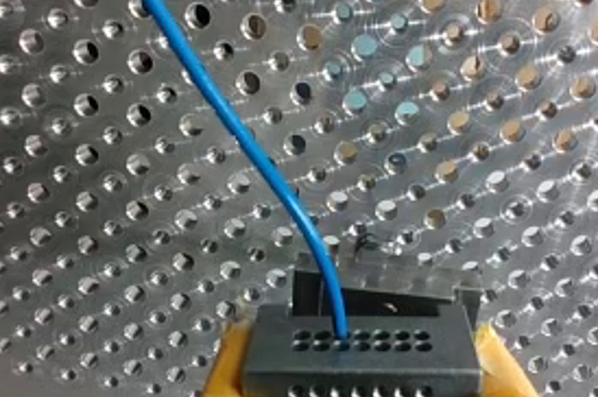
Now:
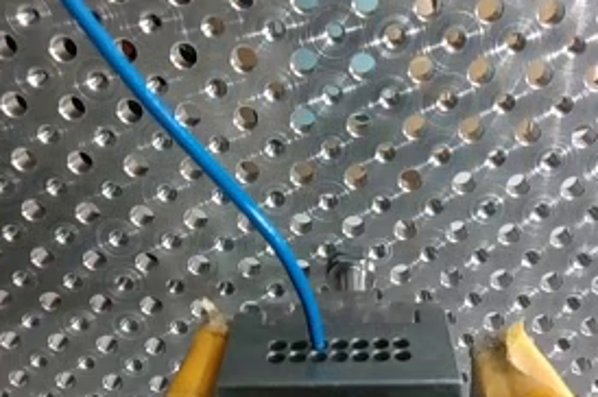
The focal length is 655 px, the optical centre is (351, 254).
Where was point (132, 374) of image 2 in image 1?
[154, 325]
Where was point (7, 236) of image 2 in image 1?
[57, 177]
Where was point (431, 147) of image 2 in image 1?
[471, 143]
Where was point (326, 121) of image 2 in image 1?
[377, 106]
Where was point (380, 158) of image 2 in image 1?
[422, 147]
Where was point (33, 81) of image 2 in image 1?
[107, 32]
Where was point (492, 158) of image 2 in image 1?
[527, 161]
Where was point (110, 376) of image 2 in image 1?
[132, 325]
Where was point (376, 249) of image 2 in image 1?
[404, 235]
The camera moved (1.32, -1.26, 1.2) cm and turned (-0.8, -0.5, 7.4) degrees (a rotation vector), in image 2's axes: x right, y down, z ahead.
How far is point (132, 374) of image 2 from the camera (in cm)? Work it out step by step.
In image 1: (154, 325)
Lens distortion: small
Without the rotation = (154, 325) rotated by (0.8, 0.5, -7.4) degrees = (171, 340)
Disparity in x = 171 − 132 = 39 px
Pixels from centre = 171 − 351 = -180 px
Depth = (focal length × move right − pixels from centre × move ahead) / disparity = (655 × 1.32 − (-180) × 1.2) / 39 = (864.6 − (-216)) / 39 = 1080.6 / 39 = 27.7 cm
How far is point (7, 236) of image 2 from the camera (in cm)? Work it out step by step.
In image 1: (57, 177)
Lens distortion: small
Without the rotation = (57, 177) rotated by (0.8, 0.5, -7.4) degrees = (55, 206)
Disparity in x = 55 − 7 = 48 px
Pixels from centre = 55 − 351 = -296 px
Depth = (focal length × move right − pixels from centre × move ahead) / disparity = (655 × 1.32 − (-296) × 1.2) / 48 = (864.6 − (-355.2)) / 48 = 1219.8 / 48 = 25.4 cm
